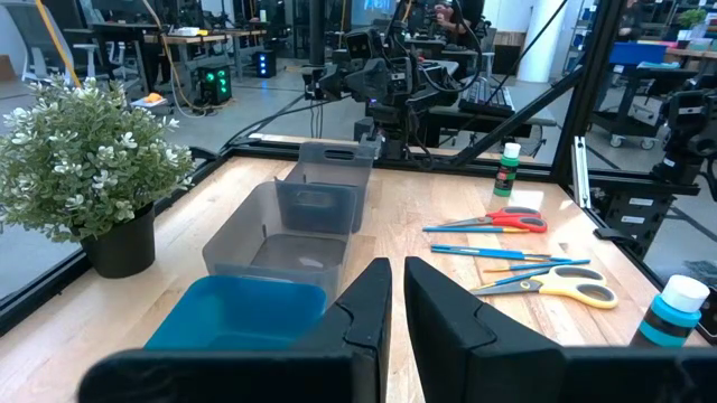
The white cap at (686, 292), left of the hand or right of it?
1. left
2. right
2

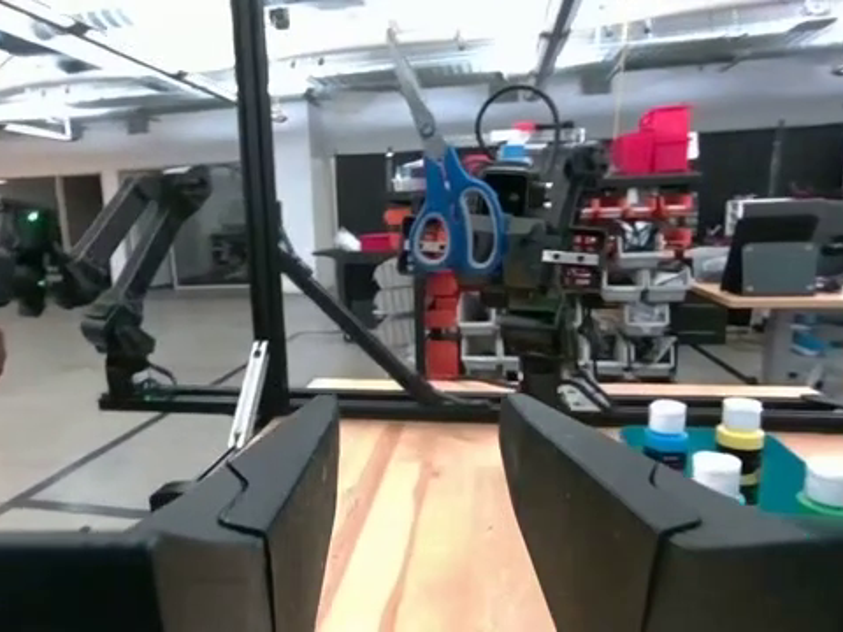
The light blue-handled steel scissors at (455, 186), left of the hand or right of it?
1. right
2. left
1

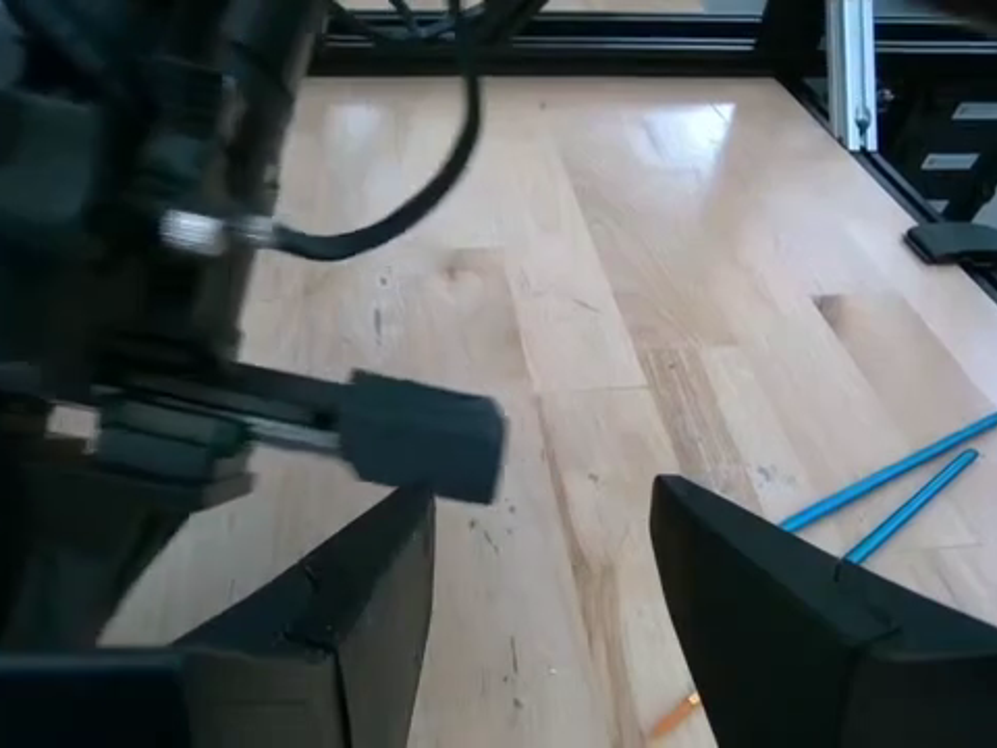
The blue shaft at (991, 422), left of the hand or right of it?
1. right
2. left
1

